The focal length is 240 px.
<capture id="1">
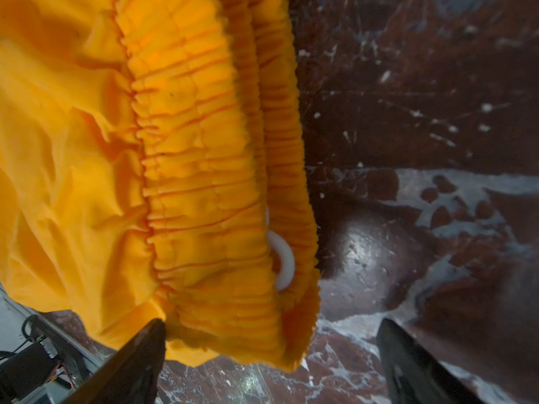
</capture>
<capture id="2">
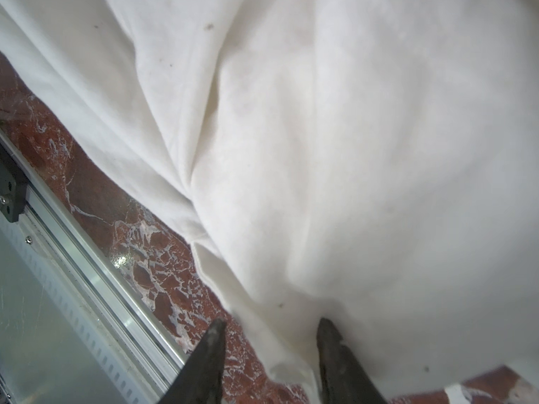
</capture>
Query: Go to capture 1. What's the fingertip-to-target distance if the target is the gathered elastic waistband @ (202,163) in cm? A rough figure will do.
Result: Roughly 6 cm.
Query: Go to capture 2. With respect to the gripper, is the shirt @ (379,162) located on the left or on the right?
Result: Right.
